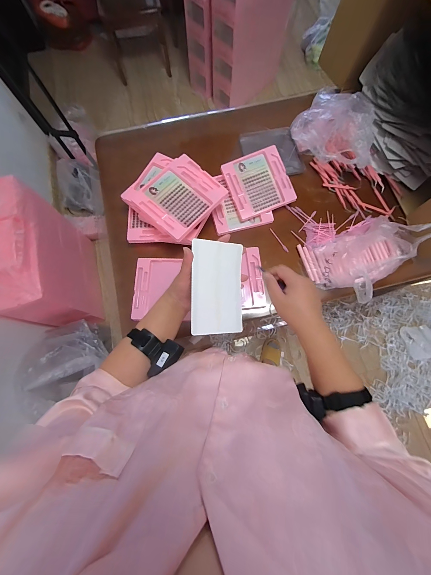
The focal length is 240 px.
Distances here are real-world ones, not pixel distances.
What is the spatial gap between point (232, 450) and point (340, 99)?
3.199 feet

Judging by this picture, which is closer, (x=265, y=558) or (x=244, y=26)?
(x=265, y=558)

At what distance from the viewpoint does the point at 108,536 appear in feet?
0.540

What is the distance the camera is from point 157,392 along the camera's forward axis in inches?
12.17

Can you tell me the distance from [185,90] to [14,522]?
2752 mm

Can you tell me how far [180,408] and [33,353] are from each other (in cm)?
107.7

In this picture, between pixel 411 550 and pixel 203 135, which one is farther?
pixel 203 135

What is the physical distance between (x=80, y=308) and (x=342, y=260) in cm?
124.6

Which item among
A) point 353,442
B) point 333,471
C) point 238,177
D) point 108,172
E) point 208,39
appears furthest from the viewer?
point 208,39

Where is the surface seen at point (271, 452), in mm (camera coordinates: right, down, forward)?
(57, 169, 245)

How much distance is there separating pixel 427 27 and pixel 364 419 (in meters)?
1.145

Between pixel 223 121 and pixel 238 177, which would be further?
pixel 223 121

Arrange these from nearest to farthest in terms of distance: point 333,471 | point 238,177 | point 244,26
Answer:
point 333,471 → point 238,177 → point 244,26

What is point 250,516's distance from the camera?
0.193 metres

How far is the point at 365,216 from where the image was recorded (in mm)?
787

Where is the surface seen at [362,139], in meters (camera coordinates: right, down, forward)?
(0.427, -0.429, 0.694)

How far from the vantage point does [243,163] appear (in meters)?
0.784

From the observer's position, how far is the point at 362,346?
1.469 m

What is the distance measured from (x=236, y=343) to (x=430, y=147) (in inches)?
48.95

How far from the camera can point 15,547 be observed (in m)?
0.161

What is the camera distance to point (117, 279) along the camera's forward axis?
0.764 metres

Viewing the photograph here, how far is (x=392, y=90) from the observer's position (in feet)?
2.627

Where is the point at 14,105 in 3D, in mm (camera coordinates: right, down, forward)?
(-1291, -1172, 1537)
